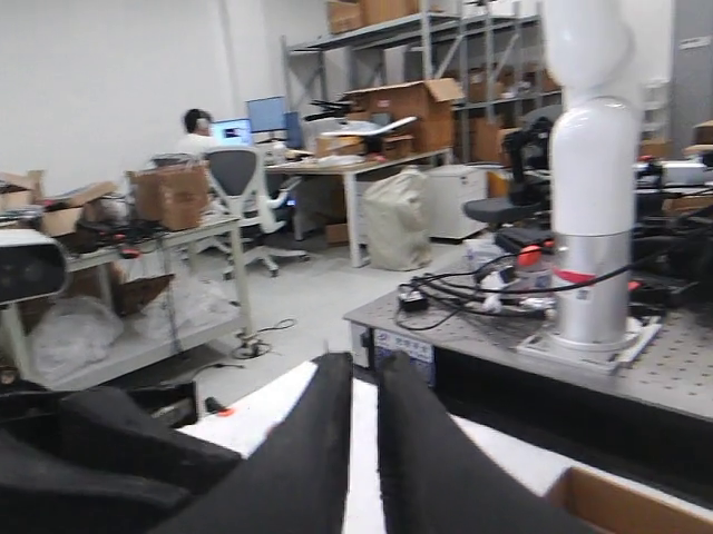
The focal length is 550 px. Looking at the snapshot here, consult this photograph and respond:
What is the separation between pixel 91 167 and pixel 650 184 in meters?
4.000

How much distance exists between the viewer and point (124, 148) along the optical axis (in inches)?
172.25

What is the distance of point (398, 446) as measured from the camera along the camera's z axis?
86mm

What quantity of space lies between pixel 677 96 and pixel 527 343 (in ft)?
14.412

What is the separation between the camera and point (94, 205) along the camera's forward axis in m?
2.579

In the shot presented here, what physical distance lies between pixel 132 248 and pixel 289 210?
2.165 m

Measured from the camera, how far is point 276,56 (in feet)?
17.771

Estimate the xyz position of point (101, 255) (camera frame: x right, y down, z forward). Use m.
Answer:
(-1.132, 0.057, 2.378)

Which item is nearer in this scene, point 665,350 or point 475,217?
point 665,350

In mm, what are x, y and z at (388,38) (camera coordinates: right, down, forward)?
(266, -2030, 5406)

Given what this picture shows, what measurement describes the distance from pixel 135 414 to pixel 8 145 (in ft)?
14.331

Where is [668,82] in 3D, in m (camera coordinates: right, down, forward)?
(2.425, -1.258, 4.305)

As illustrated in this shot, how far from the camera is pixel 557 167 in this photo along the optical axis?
0.693 meters

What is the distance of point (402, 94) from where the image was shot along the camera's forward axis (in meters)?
4.456

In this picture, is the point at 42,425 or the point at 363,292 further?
the point at 363,292

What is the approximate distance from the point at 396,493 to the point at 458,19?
5281 mm

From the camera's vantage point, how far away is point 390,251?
385.2 centimetres

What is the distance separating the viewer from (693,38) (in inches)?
163.32

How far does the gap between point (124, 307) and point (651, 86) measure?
4199 mm

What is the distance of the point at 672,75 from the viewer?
4280 millimetres

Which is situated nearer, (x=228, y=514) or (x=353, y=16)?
(x=228, y=514)

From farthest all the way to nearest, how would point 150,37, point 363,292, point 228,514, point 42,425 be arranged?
point 150,37 > point 363,292 > point 42,425 > point 228,514

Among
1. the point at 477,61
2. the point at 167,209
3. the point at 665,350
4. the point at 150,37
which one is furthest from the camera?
the point at 477,61
